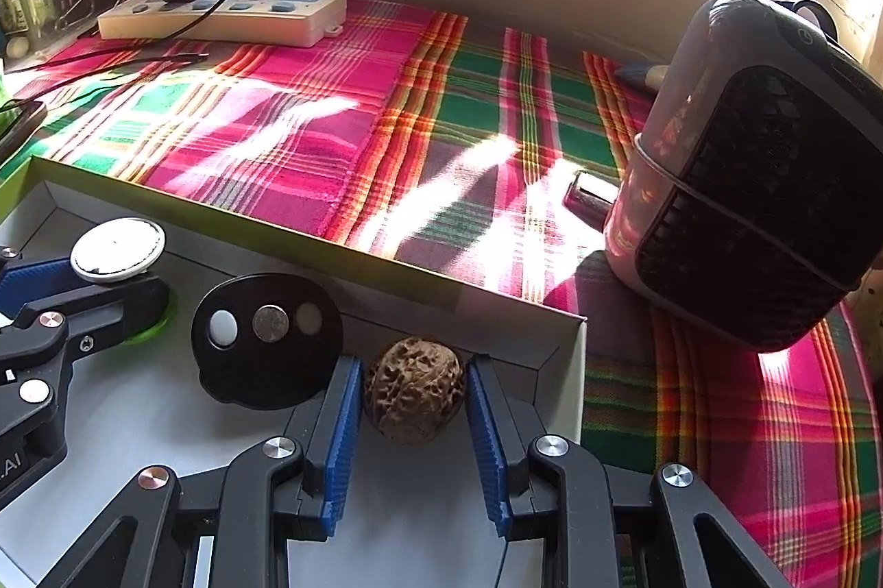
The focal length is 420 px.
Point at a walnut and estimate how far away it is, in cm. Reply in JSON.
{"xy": [415, 389], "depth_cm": 10.3}
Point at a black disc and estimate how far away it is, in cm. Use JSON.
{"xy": [267, 343], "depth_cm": 11.3}
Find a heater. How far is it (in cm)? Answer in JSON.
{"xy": [770, 213], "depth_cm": 10.1}
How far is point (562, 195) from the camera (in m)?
0.201
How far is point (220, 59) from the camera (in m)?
0.257
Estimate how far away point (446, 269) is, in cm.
16.3
